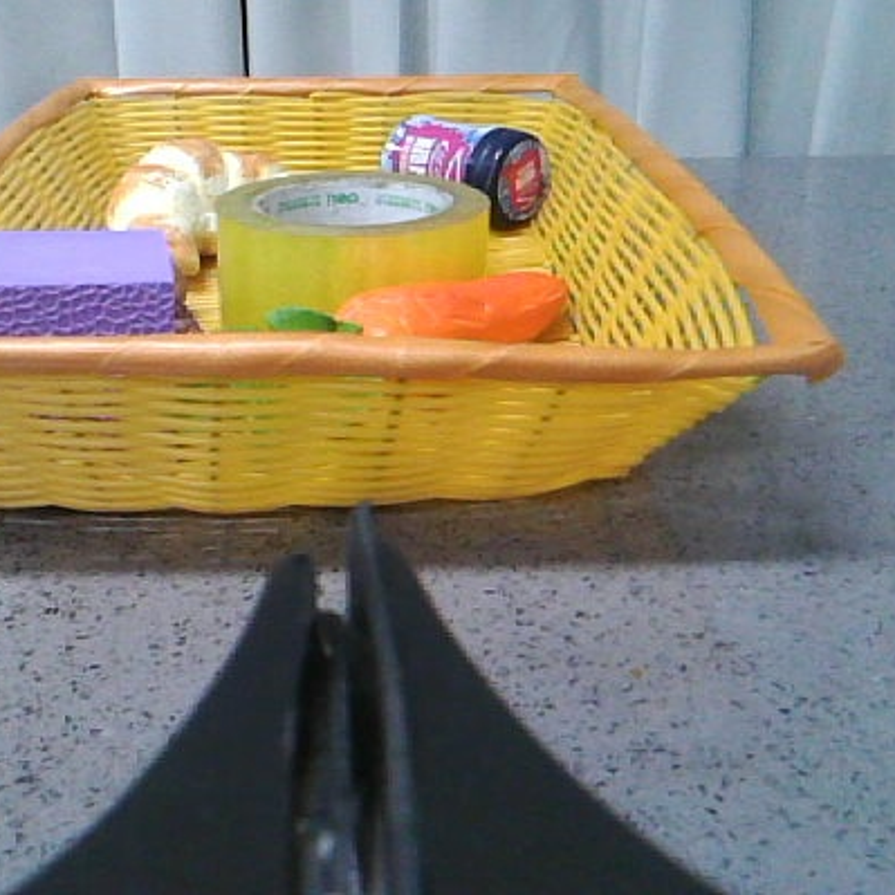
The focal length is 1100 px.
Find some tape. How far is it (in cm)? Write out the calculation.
Position in the image: (351, 247)
Opposite edges: (219, 266), (487, 201)
Span in pixels = √((487 - 219)² + (266 - 201)²) = 276 px
Physical span ≈ 10.9 cm
Distance from the camera = focal length · physical span / span in pixels = 1100 · 10.9 / 276 = 43.4 cm
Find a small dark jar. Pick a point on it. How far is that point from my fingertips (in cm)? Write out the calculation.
Where the fingertips would meet: at (348, 633), depth ≈ 11.7 cm
Small dark jar: at (474, 160), depth ≈ 54.2 cm
Forward = object depth - fingertip depth = 54.2 - 11.7 = 42.5 cm
Right of the fingertips ≈ 7.3 cm
Down from the fingertips ≈ -11.5 cm
Total distance = √(forward² + right² + down²) = √(42.5² + 7.3² + (-11.5)²) = 44.6 cm
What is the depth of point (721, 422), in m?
0.380
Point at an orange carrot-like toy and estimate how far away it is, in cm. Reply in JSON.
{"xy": [474, 303], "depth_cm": 38.4}
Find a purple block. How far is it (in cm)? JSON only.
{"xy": [70, 283], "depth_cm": 31.0}
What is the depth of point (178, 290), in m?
0.329
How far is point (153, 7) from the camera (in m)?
0.735
